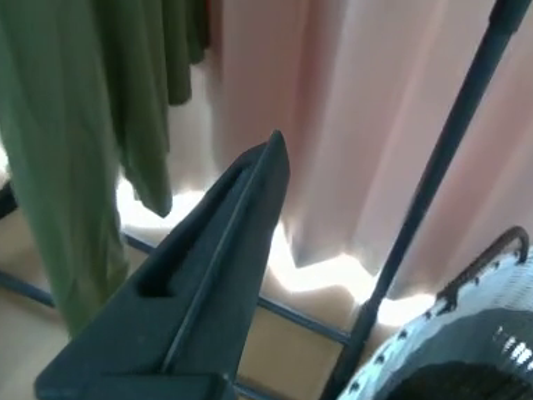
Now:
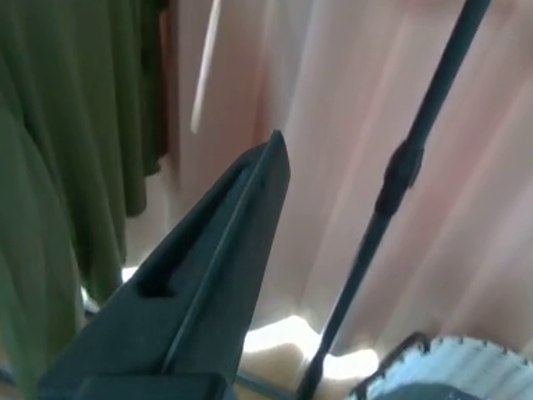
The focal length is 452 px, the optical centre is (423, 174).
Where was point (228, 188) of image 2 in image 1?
on the gripper
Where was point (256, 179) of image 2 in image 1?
on the gripper
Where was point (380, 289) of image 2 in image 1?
[448, 210]
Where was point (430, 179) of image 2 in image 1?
[524, 49]
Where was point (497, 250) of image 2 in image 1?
out of view
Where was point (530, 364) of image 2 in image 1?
out of view
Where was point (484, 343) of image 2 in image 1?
out of view
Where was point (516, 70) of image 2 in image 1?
out of view
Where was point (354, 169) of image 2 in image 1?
[430, 38]
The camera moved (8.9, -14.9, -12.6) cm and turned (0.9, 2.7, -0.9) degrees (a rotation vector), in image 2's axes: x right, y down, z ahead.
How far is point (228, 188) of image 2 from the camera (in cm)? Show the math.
In image 1: it moves with the camera, so can't triangulate
Depth ≈ 12.1 cm
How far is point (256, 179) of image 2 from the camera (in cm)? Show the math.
In image 1: it moves with the camera, so can't triangulate
Depth ≈ 12.5 cm
